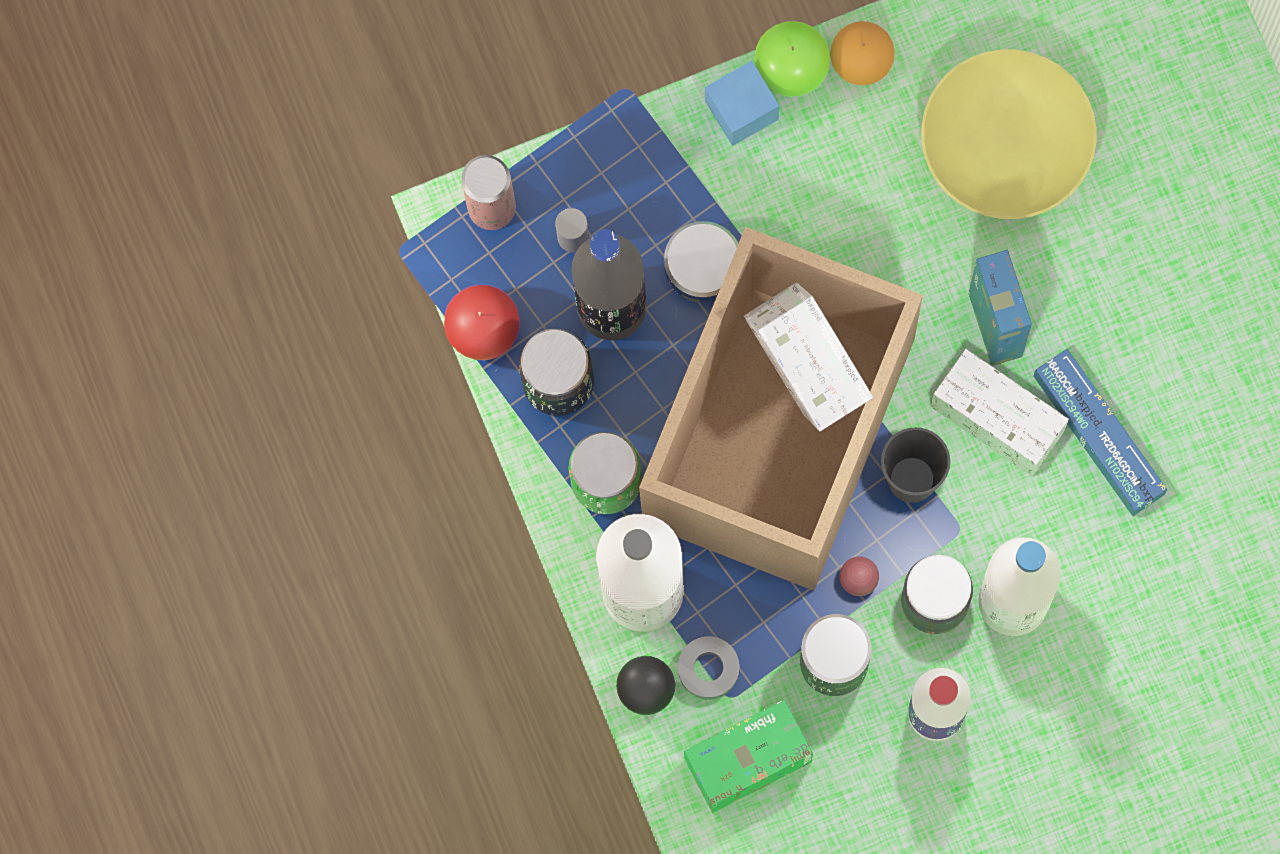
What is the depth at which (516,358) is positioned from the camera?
5.131 m

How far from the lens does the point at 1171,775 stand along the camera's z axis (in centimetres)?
503.1

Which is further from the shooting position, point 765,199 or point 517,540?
point 517,540

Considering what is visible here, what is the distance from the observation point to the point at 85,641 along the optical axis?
235.61 inches

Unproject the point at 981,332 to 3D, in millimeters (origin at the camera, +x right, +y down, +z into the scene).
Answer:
(373, -103, 5120)

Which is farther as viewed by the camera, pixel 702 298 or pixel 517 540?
pixel 517 540

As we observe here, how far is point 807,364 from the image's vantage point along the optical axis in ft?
15.980

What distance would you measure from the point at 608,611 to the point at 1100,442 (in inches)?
22.15

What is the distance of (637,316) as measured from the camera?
16.656ft

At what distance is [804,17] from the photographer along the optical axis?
612.5 cm

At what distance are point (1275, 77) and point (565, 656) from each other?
1.313m

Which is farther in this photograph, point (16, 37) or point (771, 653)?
point (16, 37)

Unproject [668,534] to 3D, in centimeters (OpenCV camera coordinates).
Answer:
(2.9, 11.1, 484.1)

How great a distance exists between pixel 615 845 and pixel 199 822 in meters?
0.528

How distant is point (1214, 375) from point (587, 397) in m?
0.685

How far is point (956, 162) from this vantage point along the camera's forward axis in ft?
16.913

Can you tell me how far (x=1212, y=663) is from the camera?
505.3 cm
